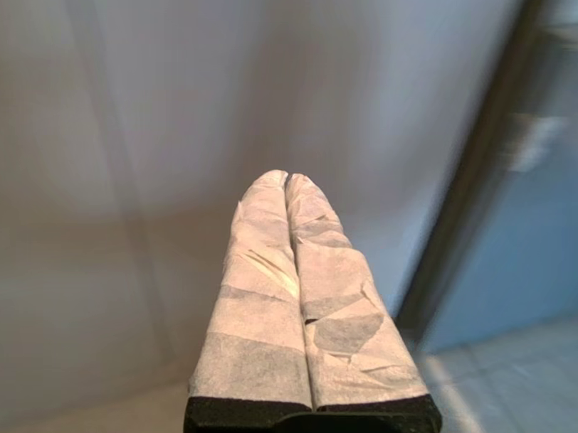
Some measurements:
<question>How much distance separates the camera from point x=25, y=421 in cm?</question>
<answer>98</answer>
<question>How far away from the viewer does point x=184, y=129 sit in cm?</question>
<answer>60</answer>
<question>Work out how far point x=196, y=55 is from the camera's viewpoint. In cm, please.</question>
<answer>53</answer>
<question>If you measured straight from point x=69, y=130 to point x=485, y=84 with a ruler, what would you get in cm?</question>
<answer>59</answer>
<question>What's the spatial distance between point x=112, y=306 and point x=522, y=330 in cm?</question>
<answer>103</answer>
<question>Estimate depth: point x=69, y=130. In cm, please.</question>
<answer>54</answer>
